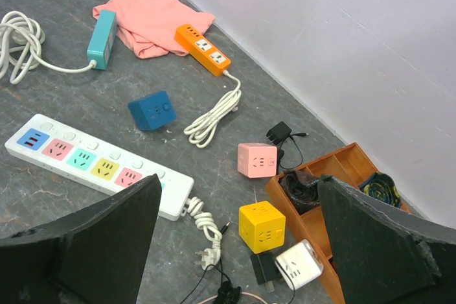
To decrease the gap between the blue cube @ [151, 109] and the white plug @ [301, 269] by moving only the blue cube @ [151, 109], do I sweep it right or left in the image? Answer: right
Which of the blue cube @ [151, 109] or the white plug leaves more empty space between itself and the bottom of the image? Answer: the blue cube
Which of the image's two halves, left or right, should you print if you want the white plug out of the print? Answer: left
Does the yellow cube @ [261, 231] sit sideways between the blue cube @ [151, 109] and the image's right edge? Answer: yes
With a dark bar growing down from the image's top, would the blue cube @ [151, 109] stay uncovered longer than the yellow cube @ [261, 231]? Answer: no
